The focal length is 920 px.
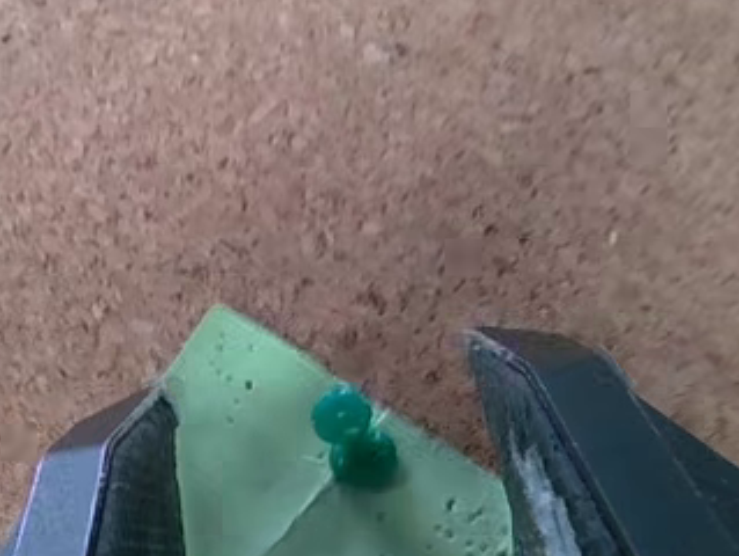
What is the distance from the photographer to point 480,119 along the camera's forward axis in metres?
0.141

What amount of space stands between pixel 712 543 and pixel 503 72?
0.091m

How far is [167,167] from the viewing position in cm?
13.8

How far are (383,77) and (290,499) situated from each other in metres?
0.069

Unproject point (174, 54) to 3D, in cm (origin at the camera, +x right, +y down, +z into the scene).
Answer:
(-3.2, -3.7, 15.1)

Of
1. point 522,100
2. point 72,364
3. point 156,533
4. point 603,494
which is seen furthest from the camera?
point 522,100

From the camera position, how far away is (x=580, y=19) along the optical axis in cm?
15.1

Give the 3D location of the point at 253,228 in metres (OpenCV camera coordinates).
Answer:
(-0.017, -0.007, 0.132)

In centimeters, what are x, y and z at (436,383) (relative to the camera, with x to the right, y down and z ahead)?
(0.8, 1.4, 11.9)

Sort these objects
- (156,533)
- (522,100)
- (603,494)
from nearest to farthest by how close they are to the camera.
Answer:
(603,494) < (156,533) < (522,100)

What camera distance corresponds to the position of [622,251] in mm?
128

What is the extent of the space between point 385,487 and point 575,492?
0.035 metres

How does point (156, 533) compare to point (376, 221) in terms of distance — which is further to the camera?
point (376, 221)

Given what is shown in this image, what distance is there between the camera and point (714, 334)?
0.122m

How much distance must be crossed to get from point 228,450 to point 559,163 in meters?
0.062

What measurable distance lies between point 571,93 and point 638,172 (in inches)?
0.65

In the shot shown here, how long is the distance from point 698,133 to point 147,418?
0.286 ft

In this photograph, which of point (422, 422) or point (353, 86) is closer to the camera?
point (422, 422)

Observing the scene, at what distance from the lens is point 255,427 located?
115 mm

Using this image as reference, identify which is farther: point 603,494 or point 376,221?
point 376,221

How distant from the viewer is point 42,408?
117 mm

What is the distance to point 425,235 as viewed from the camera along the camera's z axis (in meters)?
0.130

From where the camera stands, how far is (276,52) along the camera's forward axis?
5.89 inches
